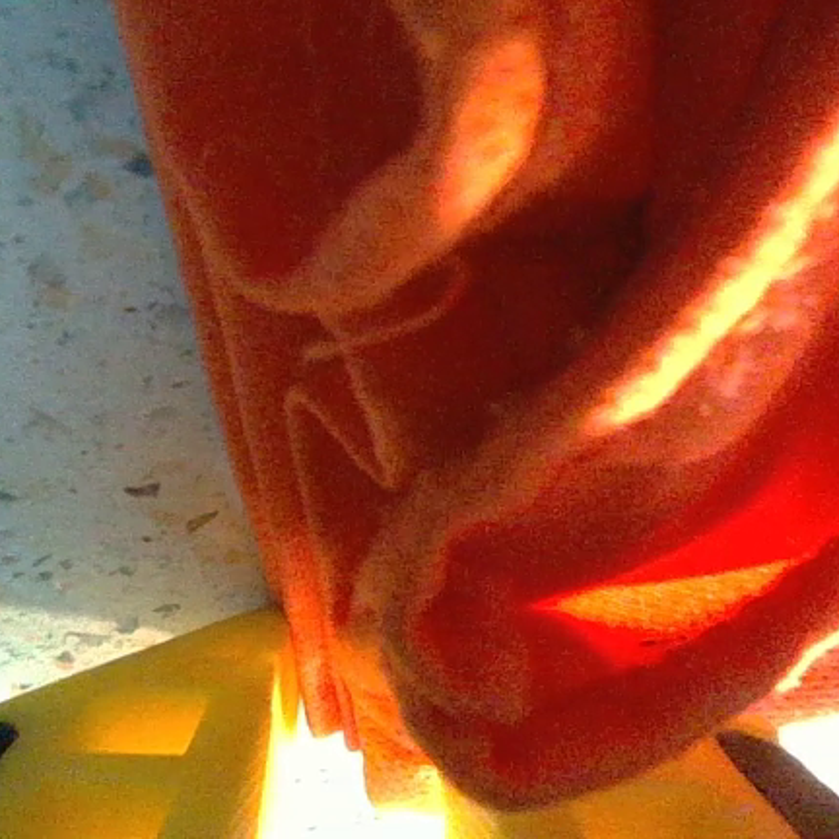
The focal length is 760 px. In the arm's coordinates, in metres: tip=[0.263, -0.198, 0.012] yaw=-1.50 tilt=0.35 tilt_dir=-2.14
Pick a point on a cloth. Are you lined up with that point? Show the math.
Cloth: pixel (570, 208)
Going straight down, the gripper lands at: (361, 649)
Error right in the picture ≈ 0.013 m
Error up in the picture ≈ 0.061 m
Picture right, in the arm's axes = (cos(yaw), sin(yaw)) = (cos(-1.50), sin(-1.50)) = (0.071, -0.997)
Picture up, in the arm's axes = (-sin(yaw), cos(yaw)) = (0.997, 0.071)
Move = error right × picture right + error up × picture up = 0.013 × (0.071, -0.997) + 0.061 × (0.997, 0.071) = (0.062, -0.009) m
New position = tip + move = (0.263, -0.198) + (0.062, -0.009) = (0.325, -0.207) m
Distance to move = √(0.062² + (-0.009)²) = 0.063 m
Lined up (within 0.02 m)? 0.063 ≥ 0.02, so no
